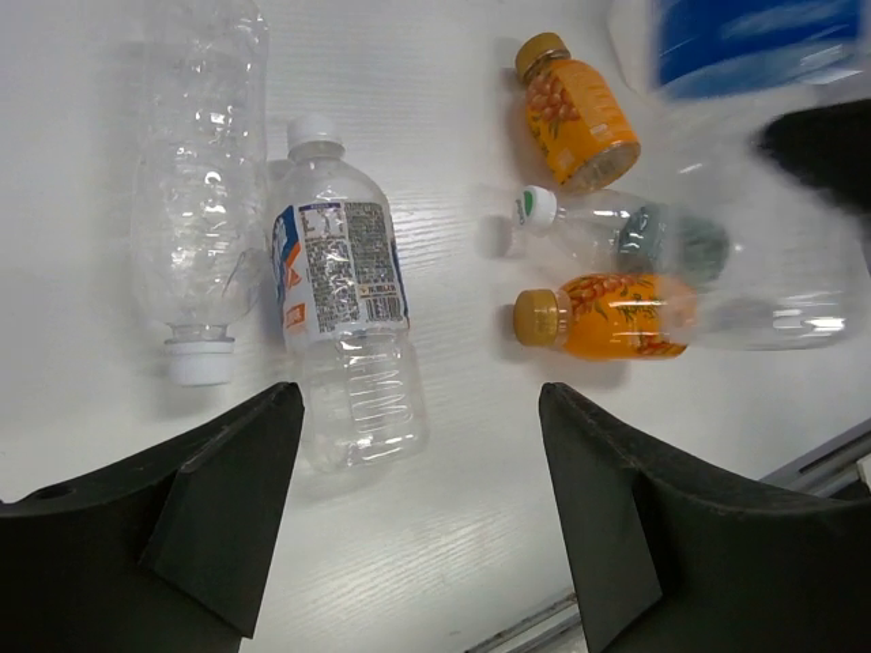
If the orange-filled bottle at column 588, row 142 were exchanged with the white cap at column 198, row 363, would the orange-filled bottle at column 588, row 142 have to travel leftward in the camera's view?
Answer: Yes
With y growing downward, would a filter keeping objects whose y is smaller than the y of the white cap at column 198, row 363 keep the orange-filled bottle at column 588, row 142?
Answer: Yes
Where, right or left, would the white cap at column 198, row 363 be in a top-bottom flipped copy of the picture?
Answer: Left
